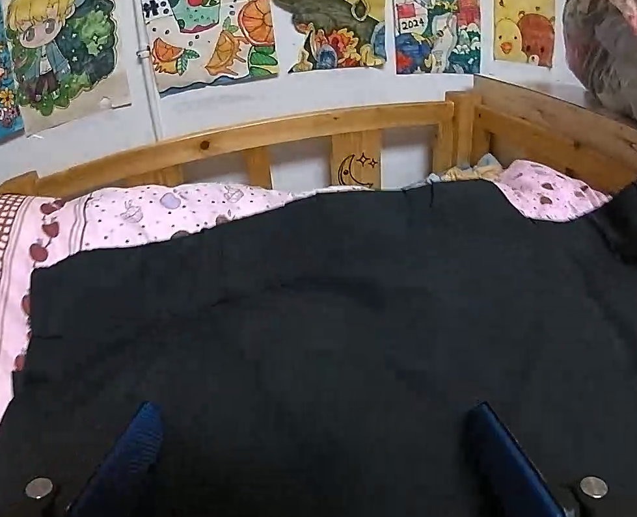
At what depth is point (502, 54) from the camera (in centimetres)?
86.8

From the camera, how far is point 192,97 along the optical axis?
2.458 ft

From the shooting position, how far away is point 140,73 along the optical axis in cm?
69.1

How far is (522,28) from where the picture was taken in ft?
2.76

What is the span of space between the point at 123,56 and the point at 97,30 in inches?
3.27

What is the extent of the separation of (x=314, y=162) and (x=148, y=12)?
48.8cm

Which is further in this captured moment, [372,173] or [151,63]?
[372,173]

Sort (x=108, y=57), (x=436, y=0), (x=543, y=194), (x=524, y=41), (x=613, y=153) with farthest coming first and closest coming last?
(x=524, y=41) → (x=436, y=0) → (x=108, y=57) → (x=613, y=153) → (x=543, y=194)

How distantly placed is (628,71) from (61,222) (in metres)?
0.71

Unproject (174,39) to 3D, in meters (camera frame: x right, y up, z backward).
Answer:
(-0.284, 0.440, -0.677)

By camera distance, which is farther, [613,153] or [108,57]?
[108,57]

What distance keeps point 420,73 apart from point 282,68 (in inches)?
12.63

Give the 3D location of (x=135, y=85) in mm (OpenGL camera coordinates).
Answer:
(-366, 357, -699)

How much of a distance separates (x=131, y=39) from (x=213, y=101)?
22.2cm

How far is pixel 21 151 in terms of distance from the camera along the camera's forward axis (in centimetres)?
67.0

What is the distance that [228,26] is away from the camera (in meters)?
0.70

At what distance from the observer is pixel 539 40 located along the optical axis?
869 mm

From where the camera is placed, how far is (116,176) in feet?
2.37

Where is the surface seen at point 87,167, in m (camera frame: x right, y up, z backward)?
(-0.461, 0.191, -0.697)

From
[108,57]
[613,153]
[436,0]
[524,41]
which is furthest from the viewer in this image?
[524,41]

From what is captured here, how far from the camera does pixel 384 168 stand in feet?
3.00

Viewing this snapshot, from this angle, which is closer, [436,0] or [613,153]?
[613,153]

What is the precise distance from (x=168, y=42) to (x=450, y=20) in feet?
2.07
